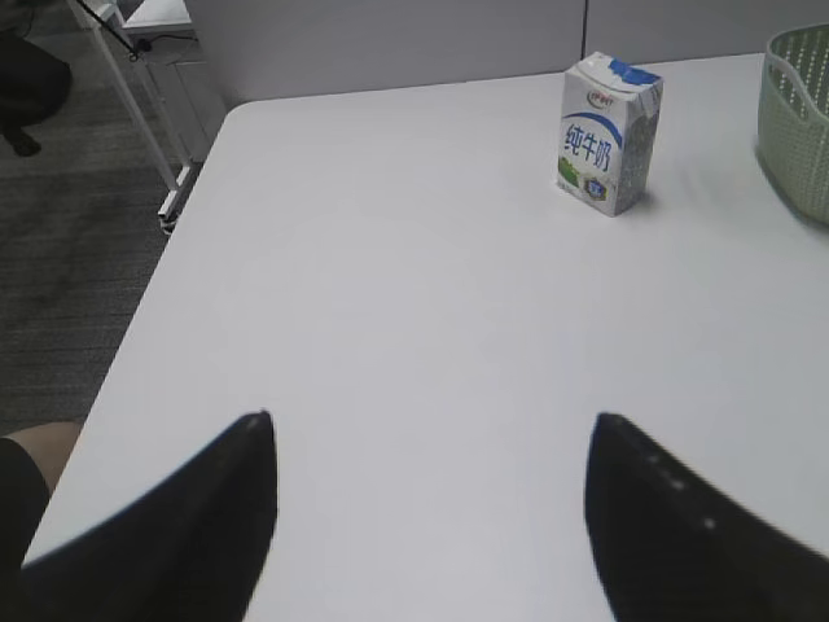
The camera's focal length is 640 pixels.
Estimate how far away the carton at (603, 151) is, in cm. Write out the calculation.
True size ≈ 11.0 cm
Edges: (595, 208), (617, 59)
Size in the image = sqrt((617 - 595)^2 + (208 - 59)^2) = 151 px
Distance = focal length * true size / size in the image = 640 * 11.0 / 151 = 46.6 cm
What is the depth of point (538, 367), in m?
0.41
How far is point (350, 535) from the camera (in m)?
0.35
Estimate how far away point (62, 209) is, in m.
1.70
